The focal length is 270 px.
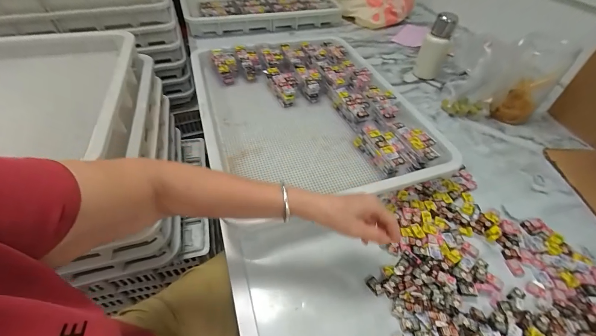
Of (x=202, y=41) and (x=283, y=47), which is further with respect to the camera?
(x=202, y=41)

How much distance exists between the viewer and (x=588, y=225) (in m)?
0.524

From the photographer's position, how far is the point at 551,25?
0.666m

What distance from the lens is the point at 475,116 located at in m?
0.733

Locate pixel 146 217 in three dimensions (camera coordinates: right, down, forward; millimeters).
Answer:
(-180, 59, 325)

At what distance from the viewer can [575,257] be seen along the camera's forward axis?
468mm

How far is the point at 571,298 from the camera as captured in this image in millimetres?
421

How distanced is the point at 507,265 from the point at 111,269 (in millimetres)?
763

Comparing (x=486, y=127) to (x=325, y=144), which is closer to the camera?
(x=325, y=144)

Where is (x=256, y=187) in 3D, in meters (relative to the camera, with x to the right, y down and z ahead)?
(-0.054, 0.025, 0.353)

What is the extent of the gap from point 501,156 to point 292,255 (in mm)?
566

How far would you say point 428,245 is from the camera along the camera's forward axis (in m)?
0.469

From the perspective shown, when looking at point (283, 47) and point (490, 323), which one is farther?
point (283, 47)

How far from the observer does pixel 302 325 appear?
39.1 centimetres

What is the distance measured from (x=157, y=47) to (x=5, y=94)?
398 millimetres

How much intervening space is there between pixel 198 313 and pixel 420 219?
43.0 centimetres

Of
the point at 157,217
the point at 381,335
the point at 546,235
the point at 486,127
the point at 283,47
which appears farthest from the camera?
the point at 283,47

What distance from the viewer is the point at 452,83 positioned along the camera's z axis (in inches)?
29.18

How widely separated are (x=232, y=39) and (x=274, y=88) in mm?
436

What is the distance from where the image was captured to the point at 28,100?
0.666 metres

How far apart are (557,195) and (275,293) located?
62.3cm

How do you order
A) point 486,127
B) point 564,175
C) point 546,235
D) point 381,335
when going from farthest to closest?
point 486,127 → point 564,175 → point 546,235 → point 381,335

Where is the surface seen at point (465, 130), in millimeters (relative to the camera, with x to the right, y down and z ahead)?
(439, -99, 715)
